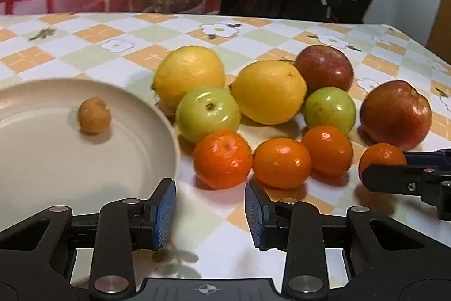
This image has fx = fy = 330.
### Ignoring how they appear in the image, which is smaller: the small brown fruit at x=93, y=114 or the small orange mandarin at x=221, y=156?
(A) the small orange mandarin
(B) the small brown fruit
(B) the small brown fruit

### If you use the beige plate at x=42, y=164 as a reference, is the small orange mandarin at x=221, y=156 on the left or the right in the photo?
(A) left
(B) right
(B) right

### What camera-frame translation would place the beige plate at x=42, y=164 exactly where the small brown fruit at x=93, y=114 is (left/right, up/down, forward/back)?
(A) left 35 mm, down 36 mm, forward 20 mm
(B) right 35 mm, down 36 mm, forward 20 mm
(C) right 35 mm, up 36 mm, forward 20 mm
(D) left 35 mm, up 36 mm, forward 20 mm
(C) right 35 mm, up 36 mm, forward 20 mm

